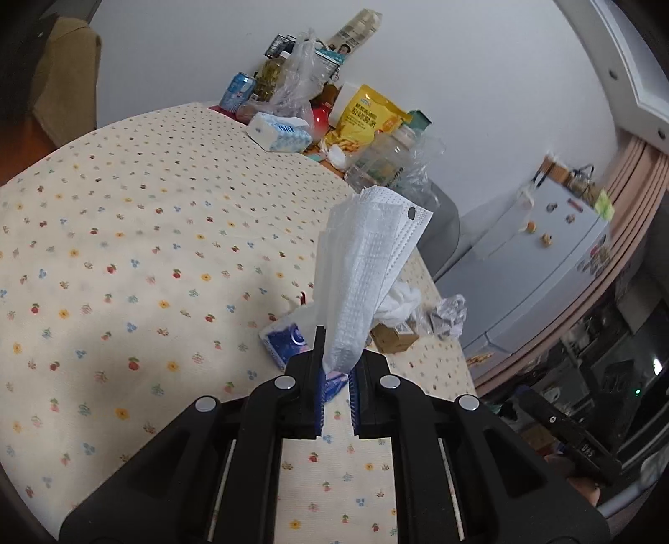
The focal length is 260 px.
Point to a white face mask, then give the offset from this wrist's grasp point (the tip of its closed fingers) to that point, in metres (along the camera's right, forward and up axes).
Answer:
(367, 268), offset (0.011, -0.043, 0.035)

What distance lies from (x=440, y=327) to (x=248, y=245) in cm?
30.3

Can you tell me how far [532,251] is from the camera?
0.987 metres

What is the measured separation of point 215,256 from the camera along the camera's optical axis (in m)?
0.217

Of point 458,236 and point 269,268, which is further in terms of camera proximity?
point 458,236

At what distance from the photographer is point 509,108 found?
860 millimetres

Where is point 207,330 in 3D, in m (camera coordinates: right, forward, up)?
(-0.090, 0.164, -0.044)

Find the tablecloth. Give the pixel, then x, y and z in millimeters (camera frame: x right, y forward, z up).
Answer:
(125, 250), at (-166, 155, 14)

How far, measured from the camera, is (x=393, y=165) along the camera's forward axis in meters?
0.614

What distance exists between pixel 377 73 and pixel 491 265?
1.084 metres

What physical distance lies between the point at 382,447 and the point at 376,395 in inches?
6.18

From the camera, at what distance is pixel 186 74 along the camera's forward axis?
0.714 meters

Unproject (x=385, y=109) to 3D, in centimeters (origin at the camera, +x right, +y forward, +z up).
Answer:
(17.0, 72.8, 52.8)

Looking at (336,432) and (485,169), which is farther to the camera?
(485,169)

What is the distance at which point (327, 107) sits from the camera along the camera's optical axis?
699 mm

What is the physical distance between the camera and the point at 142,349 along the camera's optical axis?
121 millimetres

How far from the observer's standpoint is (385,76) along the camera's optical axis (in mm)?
817

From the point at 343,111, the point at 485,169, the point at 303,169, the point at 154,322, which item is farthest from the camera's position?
the point at 485,169
